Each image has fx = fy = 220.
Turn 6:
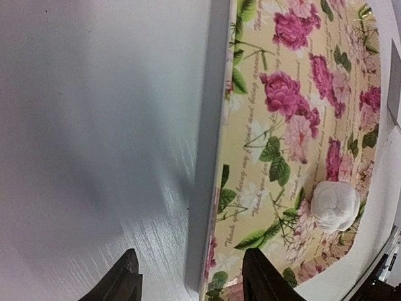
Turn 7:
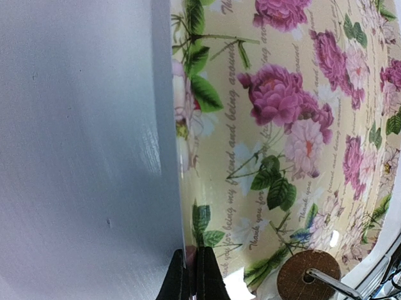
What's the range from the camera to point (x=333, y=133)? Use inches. 4.4 inches
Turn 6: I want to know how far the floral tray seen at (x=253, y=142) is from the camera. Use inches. 5.1 inches
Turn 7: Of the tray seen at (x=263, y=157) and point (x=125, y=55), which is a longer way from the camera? The tray seen at (x=263, y=157)
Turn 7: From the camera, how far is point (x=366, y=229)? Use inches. 6.6 inches
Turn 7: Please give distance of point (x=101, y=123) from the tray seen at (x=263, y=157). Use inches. 2.8 inches
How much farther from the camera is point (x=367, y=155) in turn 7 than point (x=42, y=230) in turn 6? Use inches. 2.0 inches
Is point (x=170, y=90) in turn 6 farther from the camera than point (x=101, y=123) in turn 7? Yes
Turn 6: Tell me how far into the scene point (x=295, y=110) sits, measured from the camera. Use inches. 5.6 inches
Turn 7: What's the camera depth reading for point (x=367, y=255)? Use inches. 6.4 inches
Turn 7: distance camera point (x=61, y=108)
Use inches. 2.7 inches
